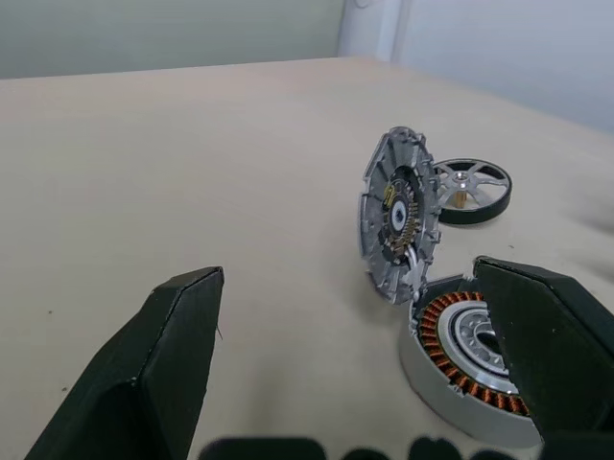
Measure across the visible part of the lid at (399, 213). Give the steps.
Real size ≈ 7.9 cm
Edge pixels: (399, 126), (399, 304)
Apparent size = 304 - 126 = 178 px
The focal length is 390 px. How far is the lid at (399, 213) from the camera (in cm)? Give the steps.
Distance from the camera = focal length × real size / apparent size = 390 × 7.9 / 178 = 17.3 cm
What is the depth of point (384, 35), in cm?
93.0
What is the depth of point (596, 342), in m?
0.063
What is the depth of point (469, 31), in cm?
80.9
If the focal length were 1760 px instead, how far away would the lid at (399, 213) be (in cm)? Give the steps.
Distance from the camera = focal length × real size / apparent size = 1760 × 7.9 / 178 = 78.1 cm
